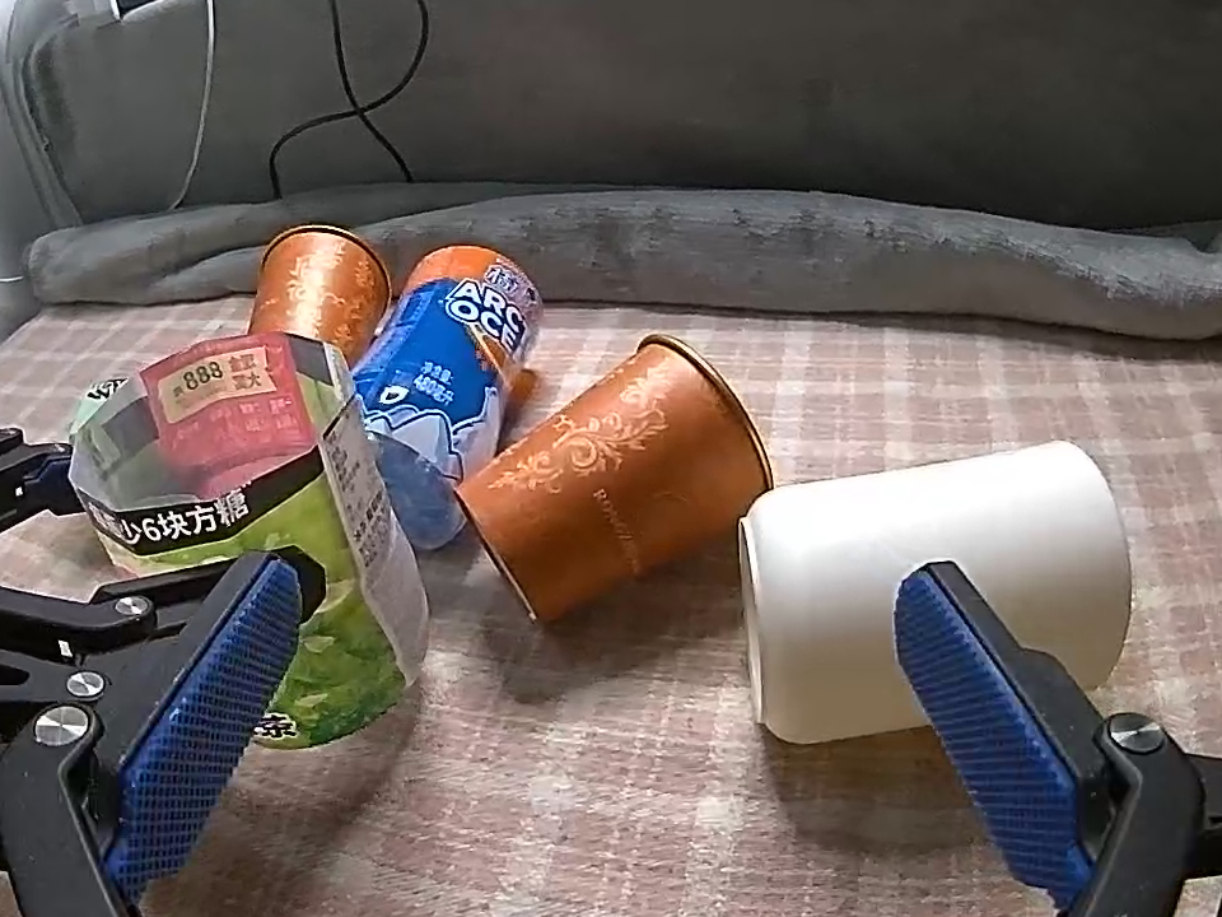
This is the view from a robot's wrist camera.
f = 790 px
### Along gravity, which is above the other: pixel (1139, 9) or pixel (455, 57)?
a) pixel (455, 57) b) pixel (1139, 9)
b)

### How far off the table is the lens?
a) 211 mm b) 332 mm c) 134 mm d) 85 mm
a)

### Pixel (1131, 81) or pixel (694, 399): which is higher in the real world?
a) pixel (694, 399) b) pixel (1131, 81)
b)

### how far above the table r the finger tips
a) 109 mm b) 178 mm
a)

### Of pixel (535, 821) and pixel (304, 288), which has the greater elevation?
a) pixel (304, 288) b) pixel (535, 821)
a)

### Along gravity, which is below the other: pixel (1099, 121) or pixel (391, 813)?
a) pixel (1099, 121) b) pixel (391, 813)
b)

